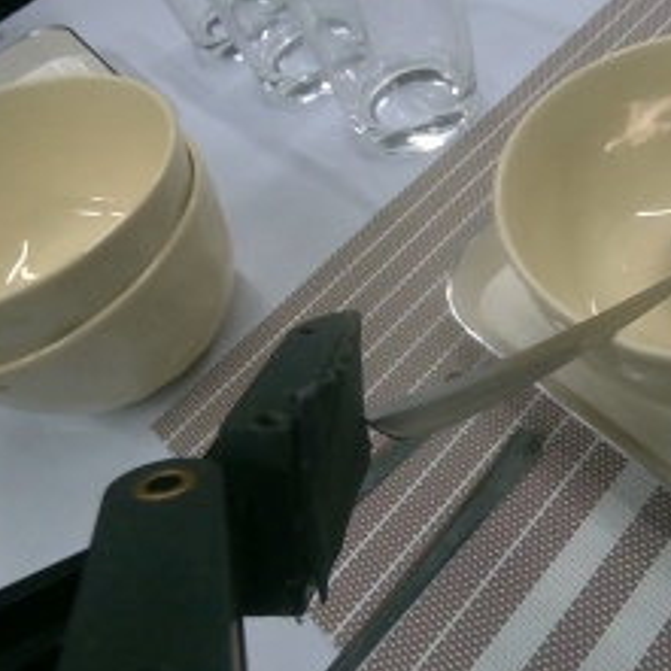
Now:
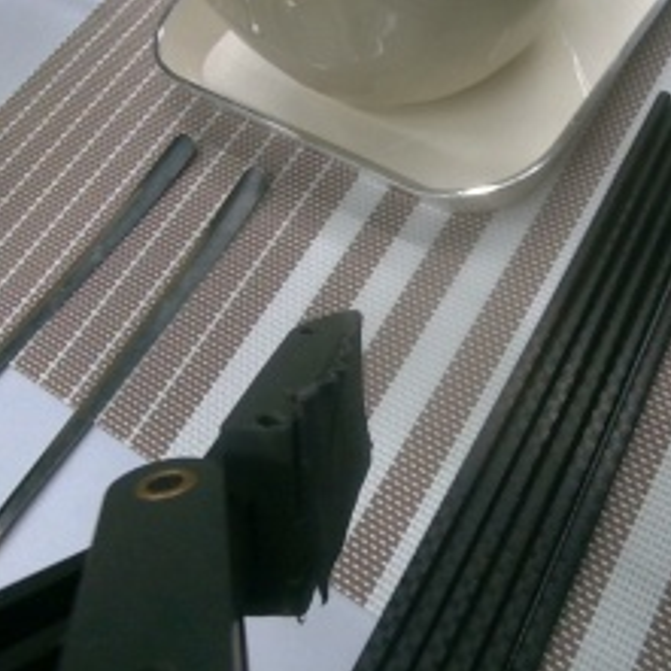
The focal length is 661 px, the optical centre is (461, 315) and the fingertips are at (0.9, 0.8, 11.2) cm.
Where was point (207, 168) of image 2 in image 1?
[478, 411]
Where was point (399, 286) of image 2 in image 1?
out of view
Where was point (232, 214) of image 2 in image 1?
[501, 468]
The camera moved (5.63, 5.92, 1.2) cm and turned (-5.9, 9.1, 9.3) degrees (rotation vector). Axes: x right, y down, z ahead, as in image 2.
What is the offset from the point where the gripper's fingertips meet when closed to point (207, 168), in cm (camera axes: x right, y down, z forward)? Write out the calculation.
Match in image 1: (478, 411)
Lens distortion: small
Corrected for the turn = (478, 411) rotated by (5.9, -9.1, -9.3) degrees = (383, 347)
Shift in y = 347 − 168 = 179 px
Pixels from centre = 347 − 315 = 32 px
Depth = (focal length × move down − pixels from centre × move ahead) / shift = (661 × 5.92 − 32 × 1.2) / 179 = (3913.12 − 38.4) / 179 = 3874.72 / 179 = 21.6 cm
Right of the camera = (x − centre x) × depth / focal length = (207 − 461) × 21.6 / 661 = -8.3 cm
Down from the camera = (y − centre y) × depth / focal length = (168 − 315) × 21.6 / 661 = -4.8 cm
From the fingertips = (right, down, depth) − fingertips = (-8.3, -4.8, 21.6) − (0.9, 0.8, 11.2) = (-9.2, -5.6, 10.4) cm
Would the fingertips close on that exact spot? no
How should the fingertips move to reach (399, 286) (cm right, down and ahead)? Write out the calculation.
Match in image 1: out of view, so can't triangulate
Estimated depth ≈ 18.4 cm
Right of the camera = (x − centre x) × depth / focal length = (399 − 461) × 18.4 / 661 = -1.7 cm
Down from the camera = (y − centre y) × depth / focal length = (286 − 315) × 18.4 / 661 = -0.8 cm
From the fingertips = (right, down, depth) − fingertips = (-1.7, -0.8, 18.4) − (0.9, 0.8, 11.2) = (-2.6, -1.6, 7.2) cm
Would the fingertips close on that exact spot? no
